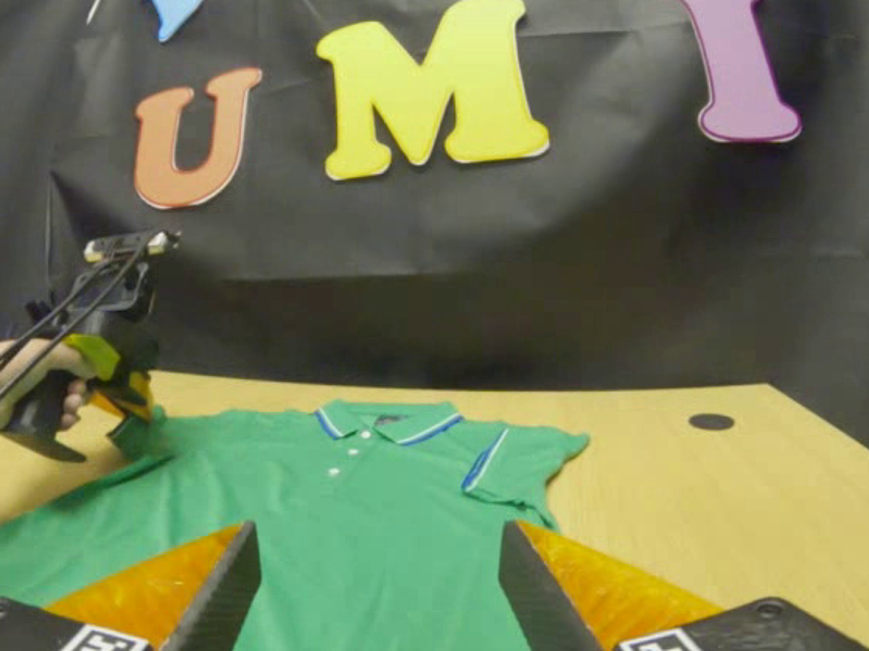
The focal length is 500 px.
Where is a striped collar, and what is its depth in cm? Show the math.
Pixel: (406, 421)
Endpoints: (319, 421), (454, 425)
Size in pixels = √((454 − 319)² + (425 − 421)²) = 135 px
True size ≈ 15.5 cm
Depth = focal length × true size ÷ size in pixels = 500 × 15.5 ÷ 135 = 57.4 cm
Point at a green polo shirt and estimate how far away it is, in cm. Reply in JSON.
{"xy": [392, 577], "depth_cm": 28.1}
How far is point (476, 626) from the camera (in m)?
0.225
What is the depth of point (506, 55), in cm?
62.9
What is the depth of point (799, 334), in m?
0.510
